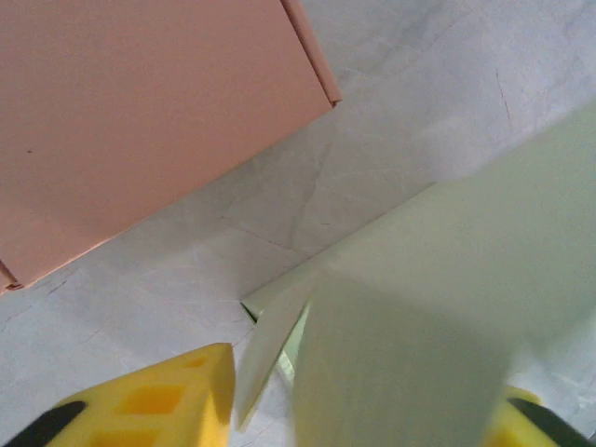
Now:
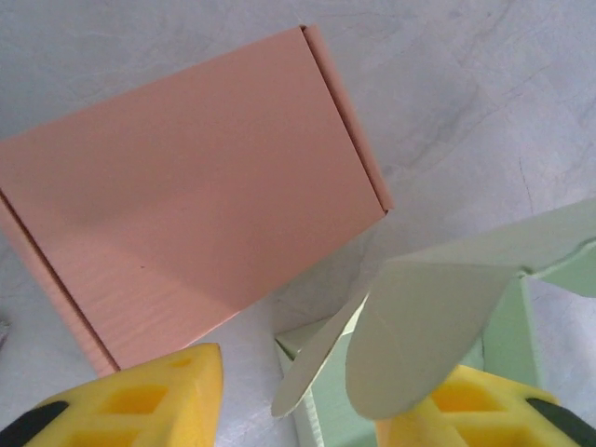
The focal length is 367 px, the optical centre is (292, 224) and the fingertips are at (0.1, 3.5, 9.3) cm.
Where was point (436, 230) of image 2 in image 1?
[403, 146]
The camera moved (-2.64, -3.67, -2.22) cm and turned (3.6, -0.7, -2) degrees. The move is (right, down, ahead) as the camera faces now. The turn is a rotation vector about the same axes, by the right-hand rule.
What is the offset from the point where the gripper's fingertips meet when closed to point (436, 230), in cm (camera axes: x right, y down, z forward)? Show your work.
In image 1: (403, 146)
Lens distortion: small
With the camera's turn undone = (403, 146) rotated by (-3.6, 0.7, 2) degrees = (409, 174)
Parallax in y = 174 - 230 = -56 px
Pixels from centre = 174 - 224 = -50 px
Depth = (focal length * move down - pixels from centre * move ahead) / parallax = (367 * (-3.67) - (-50) * (-2.22)) / (-56) = (-1346.89 - 111) / (-56) = -1457.89 / (-56) = 26.0 cm
Right of the camera = (x - centre x) * depth / focal length = (436 - 292) * 26.0 / 367 = 10.2 cm
Down from the camera = (y - centre y) * depth / focal length = (230 - 224) * 26.0 / 367 = 0.4 cm
Offset = (right, down, depth) - fingertips = (10.2, 0.4, 26.0) - (0.1, 3.5, 9.3) = (10.1, -3.1, 16.7) cm
Would the fingertips close on that exact spot? no
